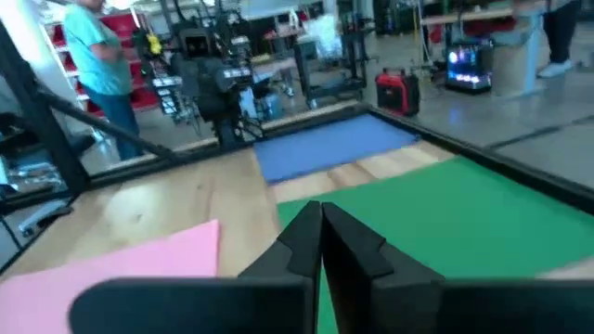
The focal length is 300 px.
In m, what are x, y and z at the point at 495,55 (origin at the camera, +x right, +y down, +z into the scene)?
(2.058, -1.168, 3.130)

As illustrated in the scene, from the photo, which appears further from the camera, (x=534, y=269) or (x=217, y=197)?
(x=217, y=197)

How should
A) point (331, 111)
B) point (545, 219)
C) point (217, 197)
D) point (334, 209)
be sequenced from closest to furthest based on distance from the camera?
point (334, 209) → point (545, 219) → point (217, 197) → point (331, 111)

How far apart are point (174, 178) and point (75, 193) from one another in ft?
0.802

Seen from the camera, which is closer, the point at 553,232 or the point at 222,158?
the point at 553,232

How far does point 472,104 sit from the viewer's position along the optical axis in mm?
3067

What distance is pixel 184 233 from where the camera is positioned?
0.448m

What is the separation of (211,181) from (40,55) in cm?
445.4

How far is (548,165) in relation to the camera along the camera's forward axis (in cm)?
181.5

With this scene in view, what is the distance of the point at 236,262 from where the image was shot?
0.365 meters

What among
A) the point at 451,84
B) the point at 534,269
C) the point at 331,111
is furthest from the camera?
the point at 451,84

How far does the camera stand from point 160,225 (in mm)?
486

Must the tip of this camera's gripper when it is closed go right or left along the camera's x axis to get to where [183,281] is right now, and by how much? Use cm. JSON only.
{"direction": "left", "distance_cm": 2.4}

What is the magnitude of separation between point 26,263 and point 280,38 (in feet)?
11.982

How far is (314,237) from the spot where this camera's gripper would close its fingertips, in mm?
34

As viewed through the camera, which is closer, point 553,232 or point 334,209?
point 334,209

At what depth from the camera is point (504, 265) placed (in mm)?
279

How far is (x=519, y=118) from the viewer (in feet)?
8.252

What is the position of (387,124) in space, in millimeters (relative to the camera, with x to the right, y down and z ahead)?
(206, -97, 694)

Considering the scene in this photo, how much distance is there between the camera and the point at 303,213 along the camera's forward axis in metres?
0.095

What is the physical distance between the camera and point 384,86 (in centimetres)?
329.6

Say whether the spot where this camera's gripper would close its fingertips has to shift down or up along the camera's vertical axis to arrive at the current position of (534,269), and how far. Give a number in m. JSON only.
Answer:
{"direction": "down", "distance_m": 0.073}

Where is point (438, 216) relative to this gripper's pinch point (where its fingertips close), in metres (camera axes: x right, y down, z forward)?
(0.159, 0.041, 0.254)

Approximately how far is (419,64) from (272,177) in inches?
159.41

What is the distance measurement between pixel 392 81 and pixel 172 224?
3110mm

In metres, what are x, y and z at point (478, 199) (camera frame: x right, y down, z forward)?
(0.225, 0.041, 0.375)

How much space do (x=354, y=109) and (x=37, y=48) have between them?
4.510 meters
